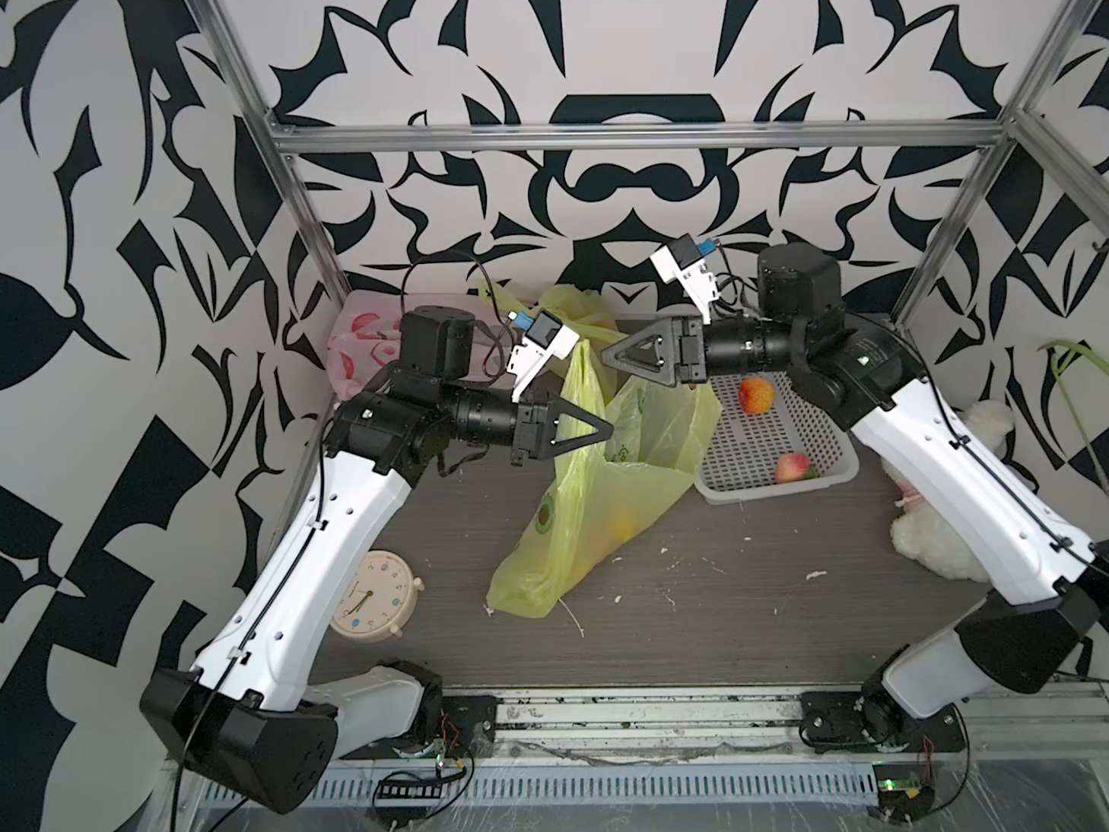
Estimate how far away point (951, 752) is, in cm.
73.4
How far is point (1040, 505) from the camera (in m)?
0.444
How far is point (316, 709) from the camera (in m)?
0.459
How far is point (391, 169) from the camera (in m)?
1.016
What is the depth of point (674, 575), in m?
0.884
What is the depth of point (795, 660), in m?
0.808
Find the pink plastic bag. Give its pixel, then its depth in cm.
(358, 349), 110.5 cm
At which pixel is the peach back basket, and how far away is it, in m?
(791, 468), 0.929 m
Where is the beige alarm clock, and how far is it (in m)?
(379, 600), 0.832 m
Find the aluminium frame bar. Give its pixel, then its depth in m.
(284, 136), 0.926 m
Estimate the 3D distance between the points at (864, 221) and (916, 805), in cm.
91.7
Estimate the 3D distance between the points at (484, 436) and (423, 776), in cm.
48.6
